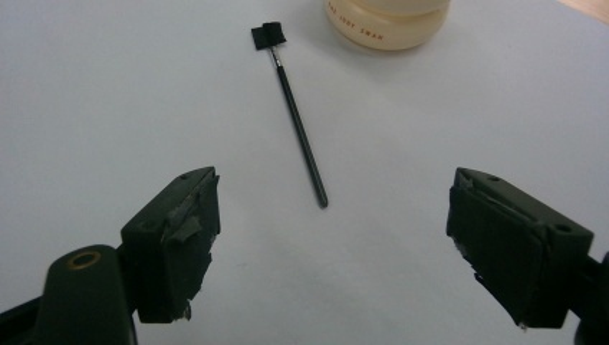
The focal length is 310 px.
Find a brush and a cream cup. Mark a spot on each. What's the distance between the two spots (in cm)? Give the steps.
Brush: pixel (299, 125), depth ≈ 22.0 cm
Cream cup: pixel (388, 22), depth ≈ 22.6 cm
Gap in the image plane ≈ 10.0 cm
Depth gap = 22.6 - 22.0 = 0.6 cm
Distance = √(gap in the image plane² + depth gap²) = √(10.0² + 0.6²) = 10.0 cm
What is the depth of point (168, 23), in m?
0.257
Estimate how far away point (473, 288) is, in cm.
18.4
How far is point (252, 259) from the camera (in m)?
0.184
